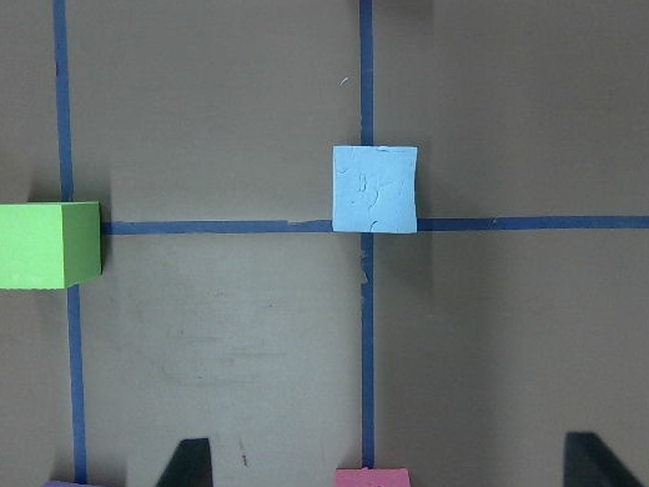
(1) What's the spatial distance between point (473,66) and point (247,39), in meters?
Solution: 0.177
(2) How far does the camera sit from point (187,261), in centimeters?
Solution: 46.9
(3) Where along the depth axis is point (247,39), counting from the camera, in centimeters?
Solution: 45.3
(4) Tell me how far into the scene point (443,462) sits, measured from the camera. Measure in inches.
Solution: 18.6
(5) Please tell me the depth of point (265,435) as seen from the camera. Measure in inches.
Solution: 18.8
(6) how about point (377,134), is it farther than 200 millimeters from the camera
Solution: Yes
